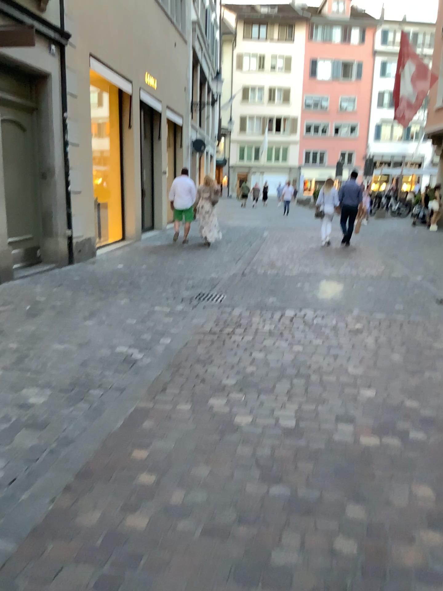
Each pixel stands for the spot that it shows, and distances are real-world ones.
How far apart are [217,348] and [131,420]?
55.0 inches

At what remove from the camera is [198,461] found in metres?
2.35

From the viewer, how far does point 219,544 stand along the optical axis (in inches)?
72.5

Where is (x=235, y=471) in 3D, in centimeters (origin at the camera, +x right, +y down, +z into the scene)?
(7, 84, 227)

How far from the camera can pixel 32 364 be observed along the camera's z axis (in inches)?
146

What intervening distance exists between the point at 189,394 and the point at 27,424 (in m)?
0.97

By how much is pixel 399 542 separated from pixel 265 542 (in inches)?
19.5

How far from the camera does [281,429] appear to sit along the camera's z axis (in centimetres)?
269

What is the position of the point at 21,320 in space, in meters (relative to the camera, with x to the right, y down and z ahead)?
(-1.95, 0.31, 4.78)

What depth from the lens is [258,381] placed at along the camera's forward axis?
3.37 metres

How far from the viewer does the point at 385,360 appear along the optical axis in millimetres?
3660

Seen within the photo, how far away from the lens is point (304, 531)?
72.5 inches

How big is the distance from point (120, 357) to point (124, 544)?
2.15 m

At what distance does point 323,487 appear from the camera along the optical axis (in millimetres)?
2172

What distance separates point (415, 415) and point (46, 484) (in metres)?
1.98

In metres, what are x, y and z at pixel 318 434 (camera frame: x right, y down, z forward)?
(0.53, 0.79, 2.67)

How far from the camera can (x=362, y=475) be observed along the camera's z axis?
227 centimetres

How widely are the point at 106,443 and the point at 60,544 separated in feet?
2.36
